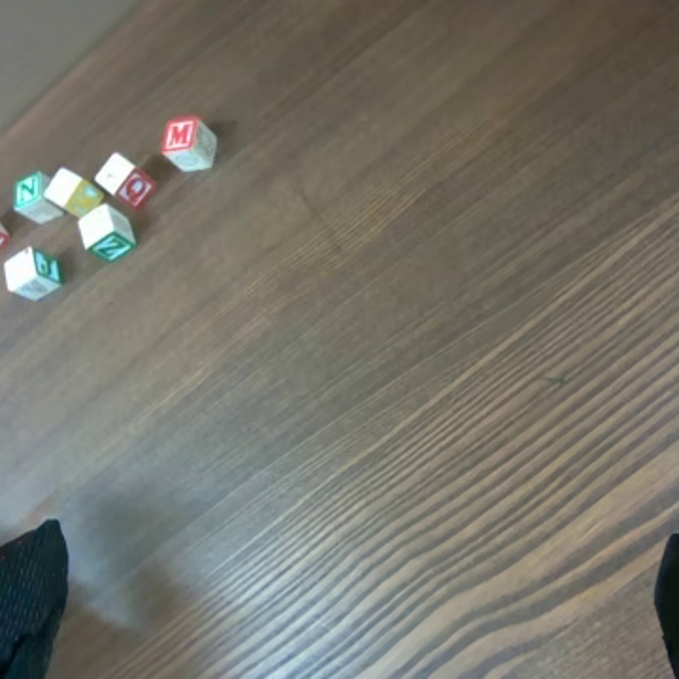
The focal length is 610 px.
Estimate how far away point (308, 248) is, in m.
0.453
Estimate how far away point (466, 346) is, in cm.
39.3
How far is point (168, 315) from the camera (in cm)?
47.7
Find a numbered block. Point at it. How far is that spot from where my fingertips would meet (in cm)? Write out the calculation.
Where the fingertips would meet: pixel (360, 561), depth ≈ 9.5 cm
Numbered block: pixel (189, 140), depth ≈ 48.4 cm
Forward = object depth - fingertip depth = 48.4 - 9.5 = 38.9 cm
Right of the fingertips ≈ -13.7 cm
Down from the fingertips ≈ -19.1 cm
Total distance = sqrt(forward^2 + right^2 + down^2) = sqrt(38.9^2 + (-13.7)^2 + (-19.1)^2) = 45.5 cm
